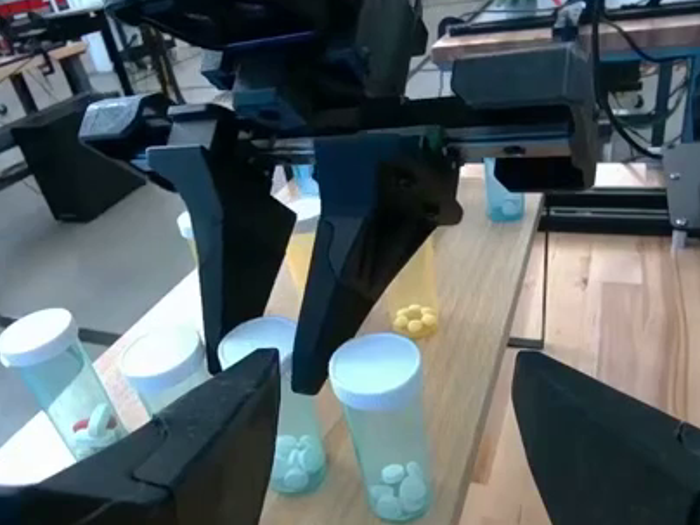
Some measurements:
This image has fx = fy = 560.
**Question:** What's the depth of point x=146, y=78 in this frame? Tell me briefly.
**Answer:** In camera coordinates, point x=146, y=78 has a depth of 4381 millimeters.

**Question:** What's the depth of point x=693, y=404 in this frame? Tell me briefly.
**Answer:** In camera coordinates, point x=693, y=404 has a depth of 370 millimeters.

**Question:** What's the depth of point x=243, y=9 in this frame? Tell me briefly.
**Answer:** In camera coordinates, point x=243, y=9 has a depth of 163 millimeters.

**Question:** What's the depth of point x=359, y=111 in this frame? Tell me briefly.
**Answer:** In camera coordinates, point x=359, y=111 has a depth of 192 millimeters.

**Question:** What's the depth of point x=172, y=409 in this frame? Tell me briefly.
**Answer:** In camera coordinates, point x=172, y=409 has a depth of 77 millimeters.

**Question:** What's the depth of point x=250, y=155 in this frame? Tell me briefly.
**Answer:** In camera coordinates, point x=250, y=155 has a depth of 214 millimeters.

